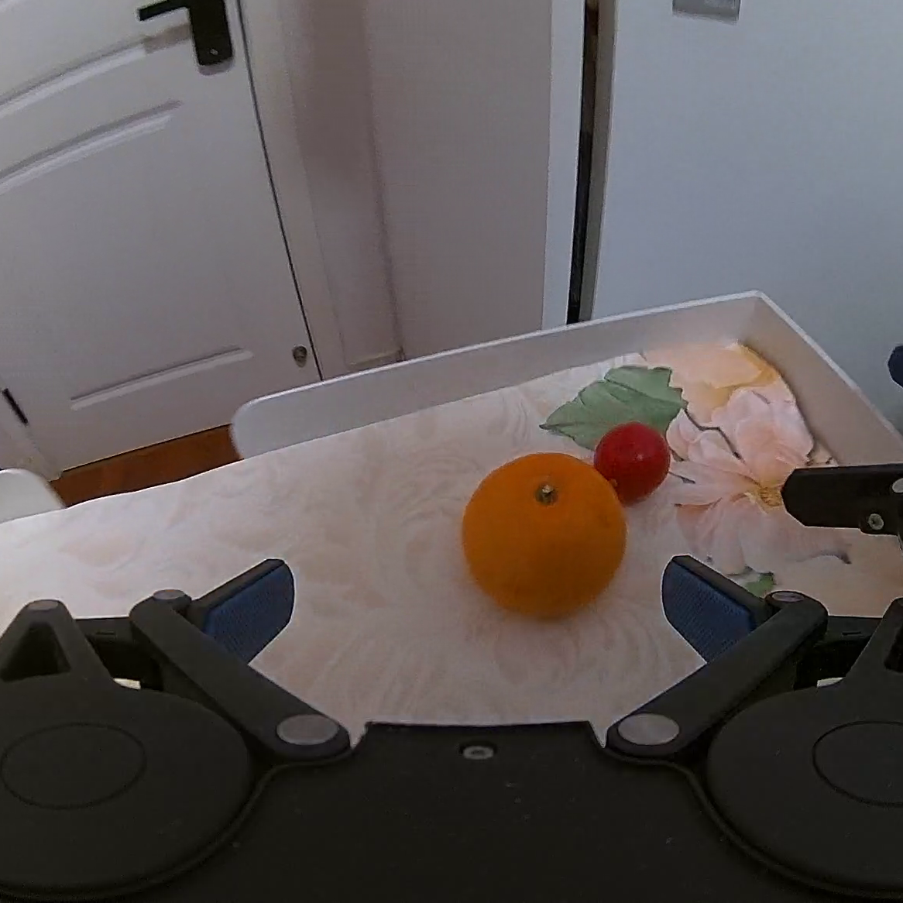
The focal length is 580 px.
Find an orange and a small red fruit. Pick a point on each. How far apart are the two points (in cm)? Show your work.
Orange: at (543, 533), depth ~ 18.6 cm
Small red fruit: at (632, 460), depth ~ 23.1 cm
Offset across the image ~ 4.7 cm
Depth offset = 23.1 - 18.6 = 4.5 cm
Straight-line distance = sqrt(offset across the image**2 + depth offset**2) = sqrt(4.7**2 + 4.5**2) = 6.5 cm
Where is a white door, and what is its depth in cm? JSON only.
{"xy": [100, 168], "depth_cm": 81.5}
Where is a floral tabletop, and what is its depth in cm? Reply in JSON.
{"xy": [371, 509], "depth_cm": 24.3}
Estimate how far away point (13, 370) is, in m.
1.004
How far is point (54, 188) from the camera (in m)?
0.798
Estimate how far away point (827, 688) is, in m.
0.062
